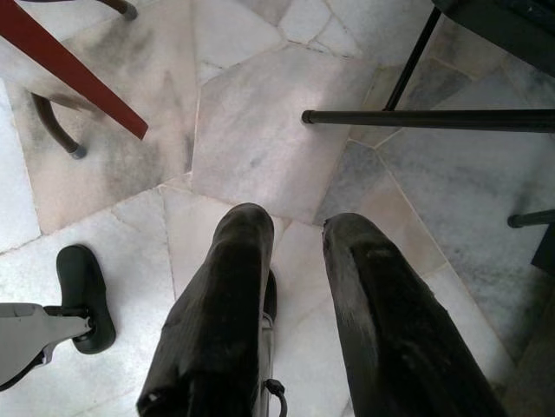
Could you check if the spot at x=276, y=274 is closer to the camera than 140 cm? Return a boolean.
true
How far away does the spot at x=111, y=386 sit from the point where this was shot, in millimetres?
631 mm
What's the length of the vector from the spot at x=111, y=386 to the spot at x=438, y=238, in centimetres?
66.0 cm
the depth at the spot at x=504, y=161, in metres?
0.651 m
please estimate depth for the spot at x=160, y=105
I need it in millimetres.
637 mm
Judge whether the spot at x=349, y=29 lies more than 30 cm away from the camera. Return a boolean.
true
